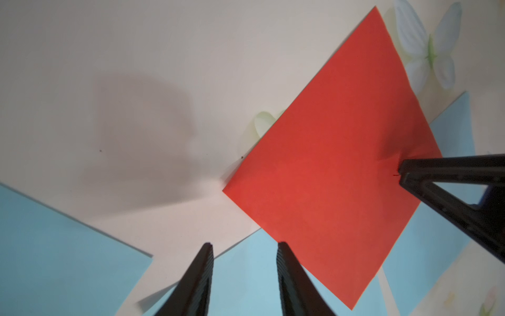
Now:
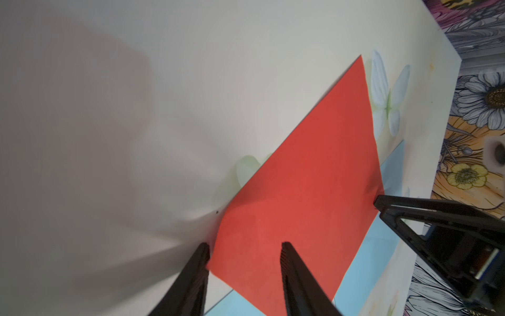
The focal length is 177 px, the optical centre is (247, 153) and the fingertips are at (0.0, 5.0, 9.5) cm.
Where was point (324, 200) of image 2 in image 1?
[350, 156]
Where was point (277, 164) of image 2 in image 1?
[291, 120]
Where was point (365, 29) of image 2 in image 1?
out of view
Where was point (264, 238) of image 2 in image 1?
[286, 188]
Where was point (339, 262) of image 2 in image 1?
[380, 230]
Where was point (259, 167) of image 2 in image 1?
[274, 122]
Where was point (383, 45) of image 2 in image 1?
out of view
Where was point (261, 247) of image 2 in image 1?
[285, 196]
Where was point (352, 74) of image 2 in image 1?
[367, 27]
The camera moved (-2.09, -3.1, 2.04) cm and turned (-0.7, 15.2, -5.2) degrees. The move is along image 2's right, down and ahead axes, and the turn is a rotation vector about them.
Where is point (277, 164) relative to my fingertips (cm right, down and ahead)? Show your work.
In image 1: (291, 120)
Lens distortion: small
Corrected for the turn = (291, 120) rotated by (0.7, -15.2, 5.2) degrees = (246, 121)
Disparity in y = 121 - 164 = -43 px
Pixels from centre = 121 - 153 = -32 px
Depth = (focal length × move down - pixels from centre × move ahead) / disparity = (177 × (-3.1) - (-32) × 2.04) / (-43) = (-548.7 - (-65.28)) / (-43) = -483.42 / (-43) = 11.2 cm
Right of the camera = (x - centre x) × depth / focal length = (277 - 247) × 11.2 / 177 = 1.9 cm
Down from the camera = (y - centre y) × depth / focal length = (164 - 153) × 11.2 / 177 = 0.7 cm
From the fingertips = (right, down, depth) - fingertips = (1.9, 0.7, 11.2) - (0.0, 5.0, 9.5) = (1.9, -4.3, 1.7) cm
If I closed now, would that point be between the fingertips? no
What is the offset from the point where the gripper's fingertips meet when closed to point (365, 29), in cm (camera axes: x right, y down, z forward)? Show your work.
In image 1: out of view, so can't triangulate
Depth ≈ 15.4 cm
Right of the camera ≈ 10.3 cm
Down from the camera ≈ -10.0 cm
From the fingertips = (right, down, depth) - fingertips = (10.3, -10.0, 15.4) - (0.0, 5.0, 9.5) = (10.3, -15.0, 5.9) cm
If I closed now, would that point be between the fingertips? no
